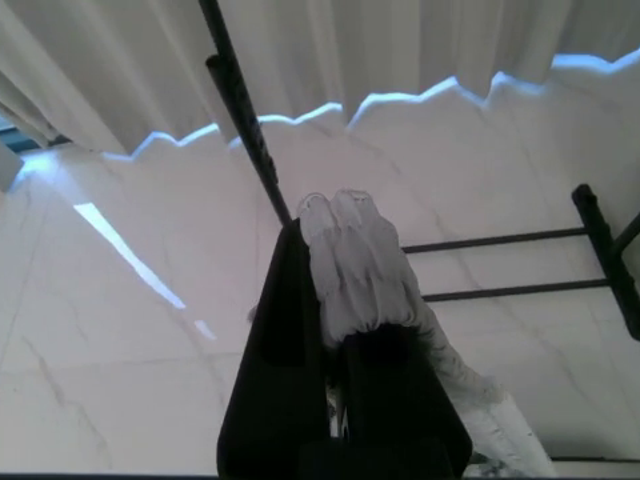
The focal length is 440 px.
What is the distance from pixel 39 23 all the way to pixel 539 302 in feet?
4.972

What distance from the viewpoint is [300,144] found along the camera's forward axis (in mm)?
1476

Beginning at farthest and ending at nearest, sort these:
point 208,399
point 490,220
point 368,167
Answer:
point 368,167 > point 490,220 > point 208,399

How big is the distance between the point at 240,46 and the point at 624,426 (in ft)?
4.409

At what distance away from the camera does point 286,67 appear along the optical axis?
135.4 cm

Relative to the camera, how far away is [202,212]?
1395mm

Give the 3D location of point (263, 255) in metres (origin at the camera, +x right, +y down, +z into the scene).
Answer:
(-0.169, 0.046, 1.277)

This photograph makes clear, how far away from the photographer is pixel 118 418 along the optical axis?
3.620 feet

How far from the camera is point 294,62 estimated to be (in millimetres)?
1341

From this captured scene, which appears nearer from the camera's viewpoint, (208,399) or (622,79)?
(208,399)

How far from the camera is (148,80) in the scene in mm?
1336

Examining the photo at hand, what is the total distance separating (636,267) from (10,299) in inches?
70.78

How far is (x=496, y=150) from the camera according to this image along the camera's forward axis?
134.2 cm

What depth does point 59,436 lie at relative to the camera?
3.594 feet

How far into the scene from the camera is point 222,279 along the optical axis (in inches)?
49.93

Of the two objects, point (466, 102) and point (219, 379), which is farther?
point (466, 102)

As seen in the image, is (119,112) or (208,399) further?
(119,112)

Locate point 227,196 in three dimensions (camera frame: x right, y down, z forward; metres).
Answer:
(-0.308, -0.144, 1.416)

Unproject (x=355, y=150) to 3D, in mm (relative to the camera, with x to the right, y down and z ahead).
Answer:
(112, -292, 1426)

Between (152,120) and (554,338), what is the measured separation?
1402mm

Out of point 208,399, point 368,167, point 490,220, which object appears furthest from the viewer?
point 368,167

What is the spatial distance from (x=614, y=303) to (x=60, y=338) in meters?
1.491

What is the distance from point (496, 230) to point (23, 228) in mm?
1567
